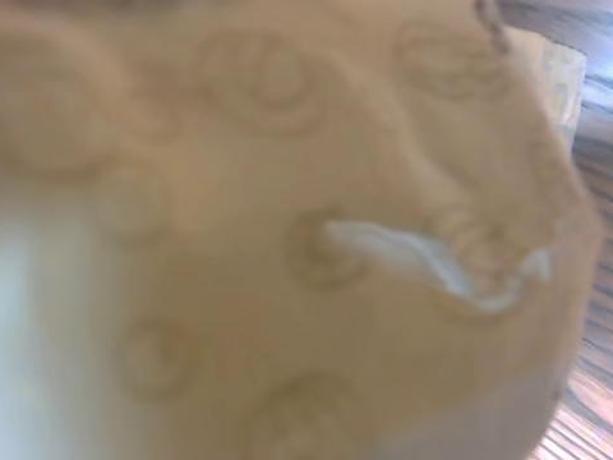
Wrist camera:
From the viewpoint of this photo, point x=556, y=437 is 16 centimeters away.
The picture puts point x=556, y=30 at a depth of 13 centimeters.
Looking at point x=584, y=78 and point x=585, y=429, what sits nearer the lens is point x=584, y=78.
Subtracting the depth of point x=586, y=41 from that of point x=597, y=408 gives 3 centimeters.
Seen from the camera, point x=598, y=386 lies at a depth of 15 centimeters.
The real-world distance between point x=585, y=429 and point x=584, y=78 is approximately 12 centimeters.
